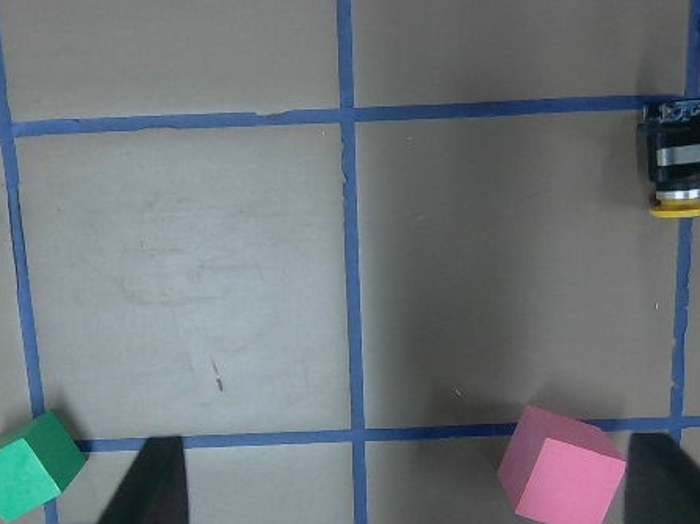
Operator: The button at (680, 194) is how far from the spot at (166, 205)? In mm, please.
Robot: 351 mm
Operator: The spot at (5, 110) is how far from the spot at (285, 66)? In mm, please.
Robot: 196 mm
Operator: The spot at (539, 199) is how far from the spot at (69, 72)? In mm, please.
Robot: 336 mm
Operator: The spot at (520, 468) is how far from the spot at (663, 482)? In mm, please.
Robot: 401 mm
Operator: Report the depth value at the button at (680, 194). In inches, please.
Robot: Roughly 19.2 in.
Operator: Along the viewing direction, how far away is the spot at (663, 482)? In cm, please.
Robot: Depth: 12.6 cm.
